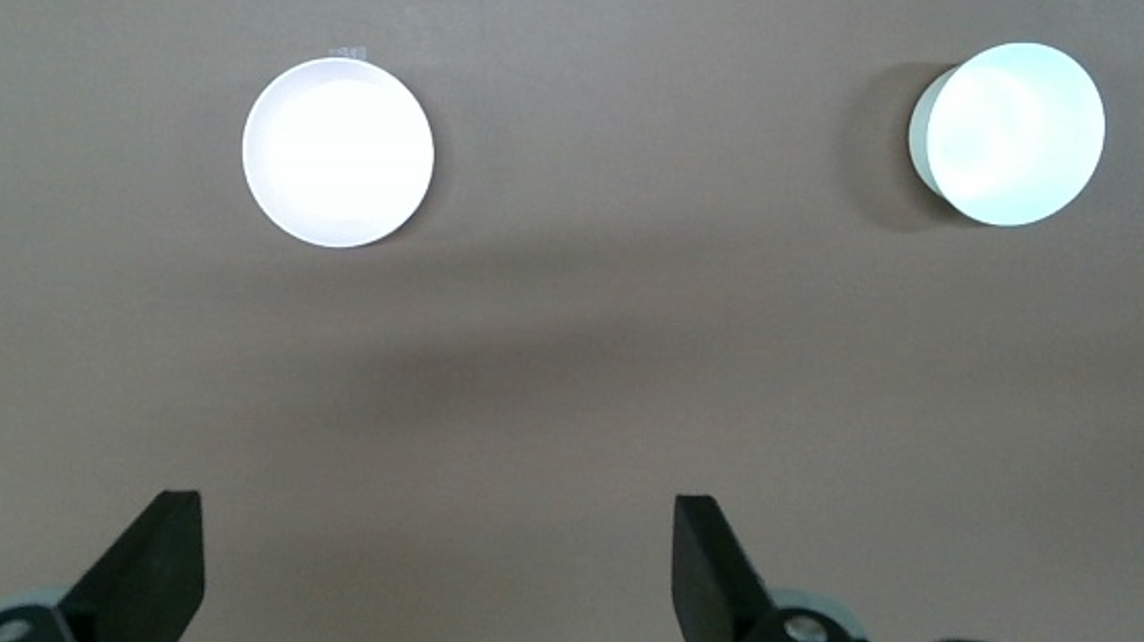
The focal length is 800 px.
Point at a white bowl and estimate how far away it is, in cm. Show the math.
Position in the image: (1007, 136)
Edges: (928, 185), (1095, 87)
Size in pixels = √((1095 − 928)² + (185 − 87)²) = 194 px
Real size ≈ 12.7 cm
Depth = focal length × real size ÷ size in pixels = 800 × 12.7 ÷ 194 = 52.4 cm
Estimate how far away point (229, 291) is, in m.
0.551
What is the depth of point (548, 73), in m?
0.542
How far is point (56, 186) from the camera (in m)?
0.539
